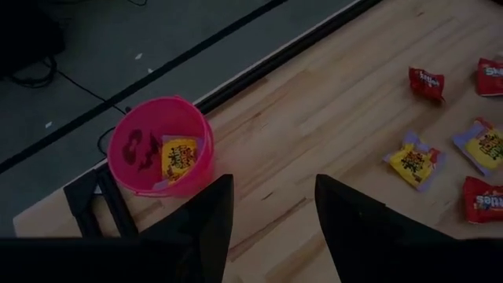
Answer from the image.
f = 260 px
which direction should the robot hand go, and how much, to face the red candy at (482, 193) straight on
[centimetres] 32.8cm right and 14.0cm down, roughly.
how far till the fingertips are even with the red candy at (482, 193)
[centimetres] About 22.9cm.
